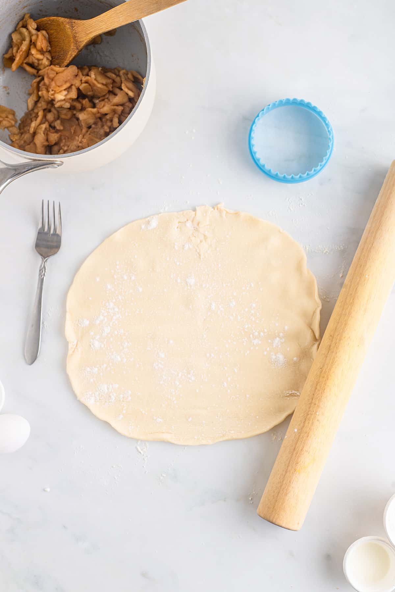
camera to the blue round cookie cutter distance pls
It's roughly 77.3 cm from the lens.

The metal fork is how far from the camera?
79.6 cm or so.

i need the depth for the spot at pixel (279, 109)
Roughly 79.6 cm from the viewpoint.

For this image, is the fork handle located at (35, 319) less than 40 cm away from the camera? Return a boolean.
false

